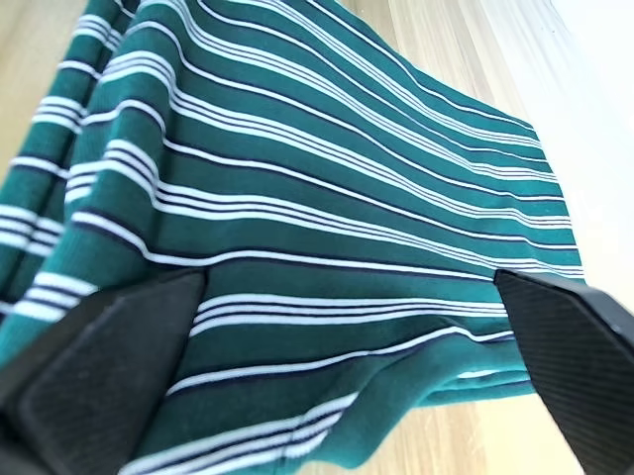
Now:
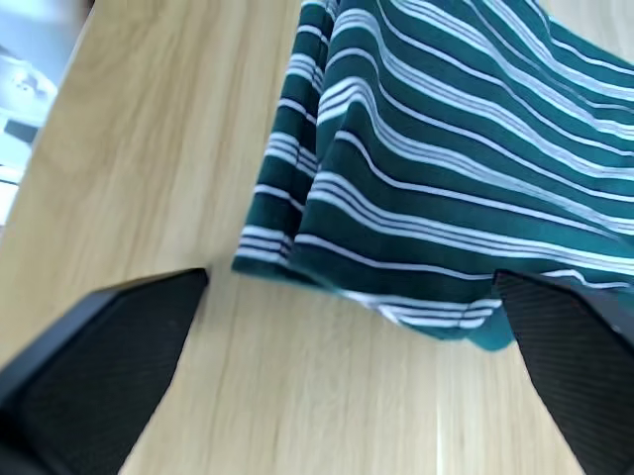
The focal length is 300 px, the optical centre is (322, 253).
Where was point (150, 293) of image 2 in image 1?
on the gripper
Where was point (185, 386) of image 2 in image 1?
out of view
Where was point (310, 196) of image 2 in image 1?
moved
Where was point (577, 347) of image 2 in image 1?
on the gripper
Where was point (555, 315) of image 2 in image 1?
on the gripper
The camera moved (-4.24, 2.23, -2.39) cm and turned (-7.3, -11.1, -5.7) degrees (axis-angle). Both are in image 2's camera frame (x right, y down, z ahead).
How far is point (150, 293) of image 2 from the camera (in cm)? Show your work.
Same point in image 1: it moves with the camera, so can't triangulate
Estimated depth ≈ 7.2 cm
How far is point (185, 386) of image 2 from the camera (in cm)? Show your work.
Same point in image 1: out of view, so can't triangulate
Estimated depth ≈ 9.7 cm
